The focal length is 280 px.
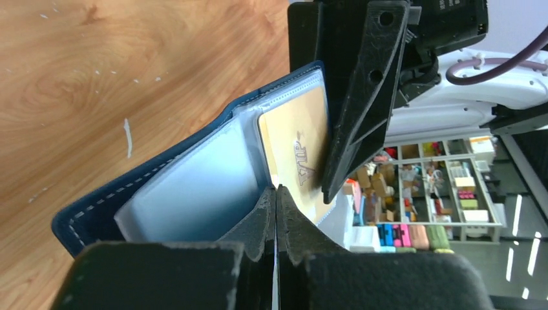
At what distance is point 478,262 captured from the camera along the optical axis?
4065 mm

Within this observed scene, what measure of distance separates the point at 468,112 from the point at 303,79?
1.251ft

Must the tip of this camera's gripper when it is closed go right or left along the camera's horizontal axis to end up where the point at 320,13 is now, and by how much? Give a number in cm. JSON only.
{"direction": "right", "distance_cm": 2.7}

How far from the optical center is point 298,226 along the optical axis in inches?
3.54

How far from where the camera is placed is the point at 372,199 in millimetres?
4621

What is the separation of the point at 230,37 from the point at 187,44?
100 mm

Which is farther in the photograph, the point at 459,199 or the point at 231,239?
the point at 459,199

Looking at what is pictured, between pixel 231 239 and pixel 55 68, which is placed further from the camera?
pixel 55 68

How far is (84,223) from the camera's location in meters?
0.084

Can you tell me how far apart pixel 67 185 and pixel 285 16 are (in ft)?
1.828

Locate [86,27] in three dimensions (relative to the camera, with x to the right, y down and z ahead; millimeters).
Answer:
(-151, -102, 216)

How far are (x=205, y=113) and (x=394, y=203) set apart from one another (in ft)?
16.551

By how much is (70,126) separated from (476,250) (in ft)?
17.224

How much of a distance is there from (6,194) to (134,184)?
134mm

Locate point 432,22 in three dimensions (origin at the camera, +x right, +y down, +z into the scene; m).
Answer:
(0.120, -0.106, 0.218)

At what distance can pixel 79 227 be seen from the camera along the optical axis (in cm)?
8.3

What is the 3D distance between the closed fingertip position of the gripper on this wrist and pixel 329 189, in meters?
0.037

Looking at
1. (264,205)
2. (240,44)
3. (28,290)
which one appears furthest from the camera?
(240,44)

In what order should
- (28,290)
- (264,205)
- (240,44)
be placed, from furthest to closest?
(240,44) → (28,290) → (264,205)

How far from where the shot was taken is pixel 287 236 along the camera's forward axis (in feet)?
0.267

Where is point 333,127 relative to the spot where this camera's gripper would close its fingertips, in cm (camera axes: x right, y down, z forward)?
(3.8, -3.8, 3.7)

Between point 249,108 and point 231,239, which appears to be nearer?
point 231,239

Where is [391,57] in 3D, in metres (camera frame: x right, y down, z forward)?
(0.065, -0.058, 0.161)

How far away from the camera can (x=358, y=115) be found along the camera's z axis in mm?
165

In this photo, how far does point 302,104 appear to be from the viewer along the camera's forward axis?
15.4 centimetres

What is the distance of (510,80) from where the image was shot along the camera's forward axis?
0.329 m

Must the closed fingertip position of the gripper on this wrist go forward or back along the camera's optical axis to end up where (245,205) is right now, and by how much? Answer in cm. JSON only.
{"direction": "back", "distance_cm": 2.0}
